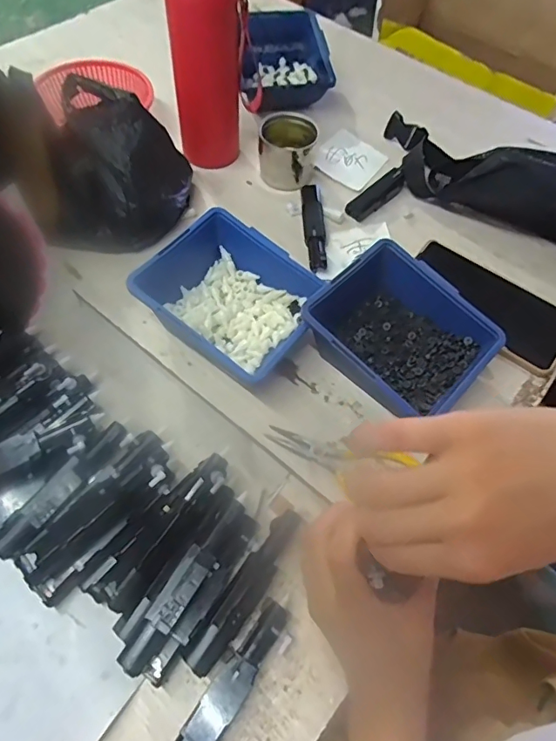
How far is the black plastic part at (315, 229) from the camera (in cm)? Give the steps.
Edge pixels: (308, 184), (320, 272)
Actual size ≈ 9.5 cm
Apparent size = √((320 - 308)² + (272 - 184)²) = 89 px
Focal length ≈ 490 px
Distance = focal length × actual size / apparent size = 490 × 9.5 / 89 = 52.3 cm
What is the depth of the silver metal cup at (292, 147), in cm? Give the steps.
Edge pixels: (288, 112), (288, 191)
Actual size ≈ 9.0 cm
Apparent size = 191 - 112 = 79 px
Distance = focal length × actual size / apparent size = 490 × 9.0 / 79 = 55.8 cm
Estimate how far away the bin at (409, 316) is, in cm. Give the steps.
Edge pixels: (332, 279), (466, 391)
Actual size ≈ 15.2 cm
Apparent size = √((466 - 332)² + (391 - 279)²) = 175 px
Distance = focal length × actual size / apparent size = 490 × 15.2 / 175 = 42.6 cm
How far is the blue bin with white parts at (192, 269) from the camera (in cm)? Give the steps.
Edge pixels: (168, 245), (296, 346)
Actual size ≈ 14.5 cm
Apparent size = √((296 - 168)² + (346 - 245)²) = 163 px
Distance = focal length × actual size / apparent size = 490 × 14.5 / 163 = 43.6 cm
